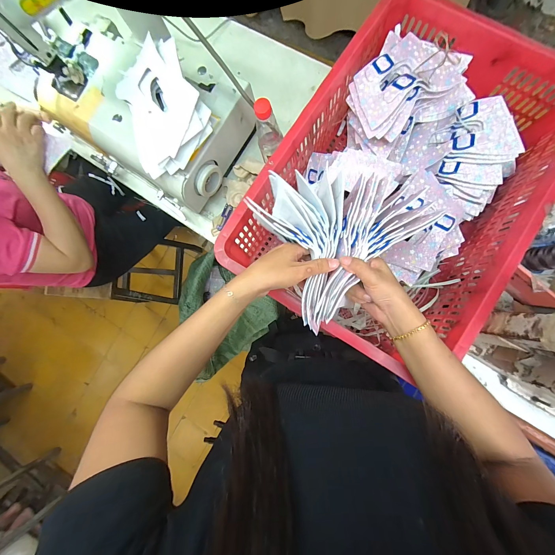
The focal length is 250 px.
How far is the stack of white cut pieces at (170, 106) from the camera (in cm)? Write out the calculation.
Endpoints: (142, 43), (186, 165)
Physical size ≈ 24.5 cm
Size in pixels = √((186 - 142)² + (165 - 43)²) = 130 px
Distance from the camera = focal length × physical size / size in pixels = 250 × 24.5 / 130 = 47.1 cm
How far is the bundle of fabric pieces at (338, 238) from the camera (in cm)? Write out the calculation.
Endpoints: (314, 333), (444, 211)
Physical size ≈ 23.6 cm
Size in pixels = √((444 - 314)² + (333 - 211)²) = 178 px
Distance from the camera = focal length × physical size / size in pixels = 250 × 23.6 / 178 = 33.1 cm
